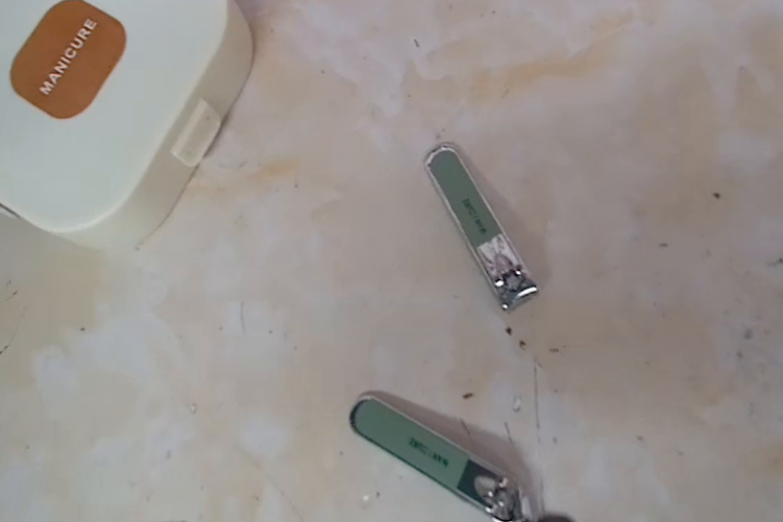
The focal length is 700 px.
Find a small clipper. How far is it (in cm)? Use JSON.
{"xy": [493, 253], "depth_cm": 23.3}
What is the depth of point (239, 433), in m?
0.234
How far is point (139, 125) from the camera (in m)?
0.249
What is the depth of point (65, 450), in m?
0.245
